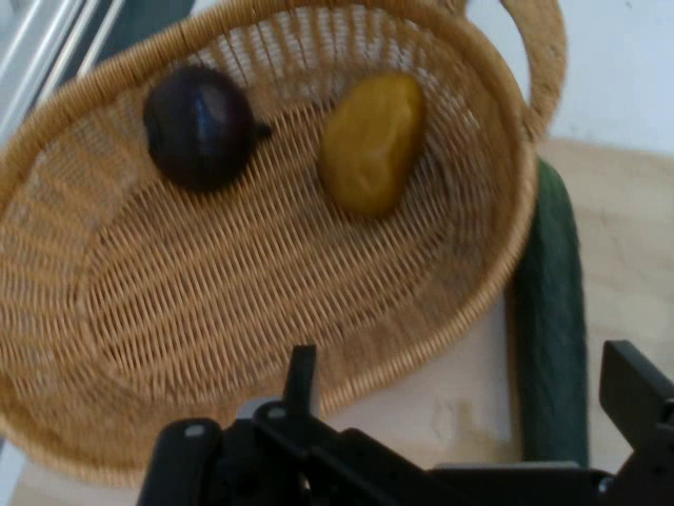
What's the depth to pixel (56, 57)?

around 57.9 cm

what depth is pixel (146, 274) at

around 44.6 cm

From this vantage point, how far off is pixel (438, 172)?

around 42.7 cm

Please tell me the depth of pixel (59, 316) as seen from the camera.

around 43.8 cm

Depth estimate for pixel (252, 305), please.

around 42.5 cm

